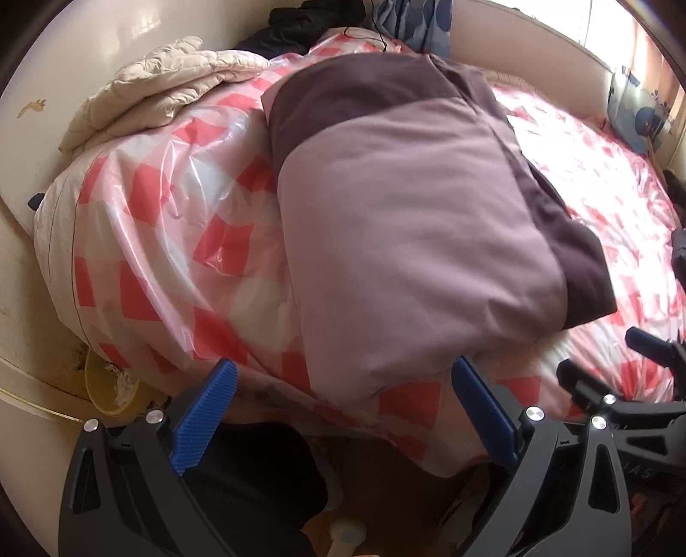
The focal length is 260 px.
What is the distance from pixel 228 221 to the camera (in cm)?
21.9

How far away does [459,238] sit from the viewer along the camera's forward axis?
0.460 ft

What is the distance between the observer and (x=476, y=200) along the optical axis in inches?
5.75

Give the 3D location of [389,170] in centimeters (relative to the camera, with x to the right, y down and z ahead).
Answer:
(3.0, -7.6, 15.9)

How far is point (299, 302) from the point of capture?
0.540ft

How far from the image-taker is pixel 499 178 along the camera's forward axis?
15.1 cm

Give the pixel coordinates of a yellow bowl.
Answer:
[110,386]

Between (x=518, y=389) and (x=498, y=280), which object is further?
(x=518, y=389)

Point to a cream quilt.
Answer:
(163, 87)

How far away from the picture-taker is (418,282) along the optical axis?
0.449 ft

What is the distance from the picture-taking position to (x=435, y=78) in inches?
7.00

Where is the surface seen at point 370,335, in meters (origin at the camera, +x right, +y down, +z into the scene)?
(0.014, 0.026, 0.139)

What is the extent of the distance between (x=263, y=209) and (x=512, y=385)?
0.947 ft

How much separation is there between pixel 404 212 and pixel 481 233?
49 mm

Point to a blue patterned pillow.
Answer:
[424,22]

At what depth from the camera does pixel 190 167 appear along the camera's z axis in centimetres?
21.4

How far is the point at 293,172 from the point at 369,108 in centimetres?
8.3

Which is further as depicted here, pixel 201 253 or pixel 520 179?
pixel 201 253

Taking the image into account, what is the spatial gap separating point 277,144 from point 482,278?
211mm
